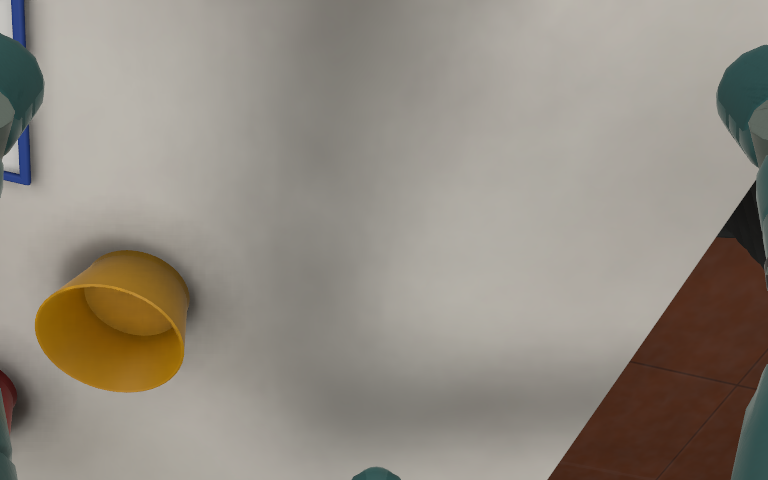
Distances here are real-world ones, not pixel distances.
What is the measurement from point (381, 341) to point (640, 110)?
0.23 metres

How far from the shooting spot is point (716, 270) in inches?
51.89

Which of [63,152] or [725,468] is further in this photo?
[725,468]

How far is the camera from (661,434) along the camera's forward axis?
5.293 ft

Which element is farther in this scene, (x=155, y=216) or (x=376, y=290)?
(x=376, y=290)

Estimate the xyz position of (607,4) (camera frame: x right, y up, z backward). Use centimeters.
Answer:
(11.6, 12.3, -31.2)

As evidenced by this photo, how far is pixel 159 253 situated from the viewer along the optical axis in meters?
0.40

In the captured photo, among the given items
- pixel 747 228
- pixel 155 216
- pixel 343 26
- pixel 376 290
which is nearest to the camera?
pixel 343 26

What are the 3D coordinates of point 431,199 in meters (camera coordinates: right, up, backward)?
(0.030, 0.025, -0.375)

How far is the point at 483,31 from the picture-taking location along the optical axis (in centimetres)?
32.0

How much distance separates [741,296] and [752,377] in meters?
0.28

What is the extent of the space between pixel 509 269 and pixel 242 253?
17.9cm

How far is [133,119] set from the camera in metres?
0.35

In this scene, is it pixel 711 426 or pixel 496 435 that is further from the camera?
pixel 711 426

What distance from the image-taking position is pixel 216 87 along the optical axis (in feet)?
1.10

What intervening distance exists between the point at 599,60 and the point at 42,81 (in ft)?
0.95

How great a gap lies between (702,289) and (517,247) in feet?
3.75

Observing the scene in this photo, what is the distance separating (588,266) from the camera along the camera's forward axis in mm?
403

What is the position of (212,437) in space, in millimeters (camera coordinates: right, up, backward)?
(-142, -164, -497)

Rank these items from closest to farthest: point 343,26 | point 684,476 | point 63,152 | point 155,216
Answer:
point 343,26
point 63,152
point 155,216
point 684,476

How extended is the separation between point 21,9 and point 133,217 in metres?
0.13

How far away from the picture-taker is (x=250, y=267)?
0.40 m

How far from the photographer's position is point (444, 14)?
315 mm
